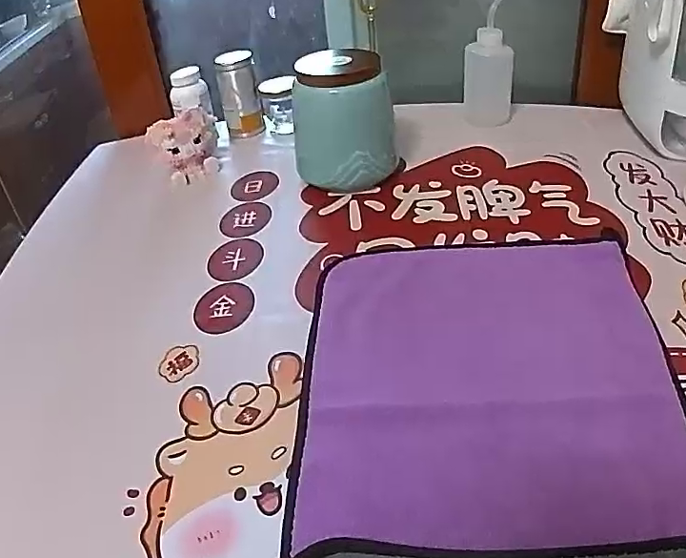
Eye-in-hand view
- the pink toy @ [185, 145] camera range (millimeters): 676
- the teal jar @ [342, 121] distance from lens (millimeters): 583
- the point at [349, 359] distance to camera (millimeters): 448
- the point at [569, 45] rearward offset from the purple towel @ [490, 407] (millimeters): 376
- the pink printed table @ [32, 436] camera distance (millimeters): 435
